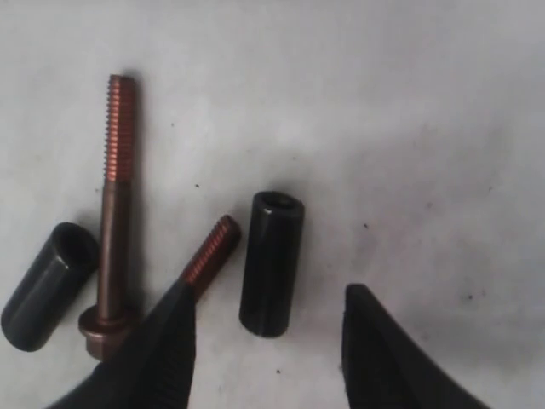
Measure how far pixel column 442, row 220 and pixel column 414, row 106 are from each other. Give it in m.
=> ~0.038 m
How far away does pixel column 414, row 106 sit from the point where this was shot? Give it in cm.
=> 12.5 cm, roughly.
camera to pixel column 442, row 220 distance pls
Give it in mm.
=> I'd estimate 134 mm.
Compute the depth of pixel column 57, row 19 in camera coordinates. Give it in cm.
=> Pixel column 57, row 19 sits about 12.1 cm away.
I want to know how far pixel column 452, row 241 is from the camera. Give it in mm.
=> The camera is 136 mm from pixel column 452, row 241.
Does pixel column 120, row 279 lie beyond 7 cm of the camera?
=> yes
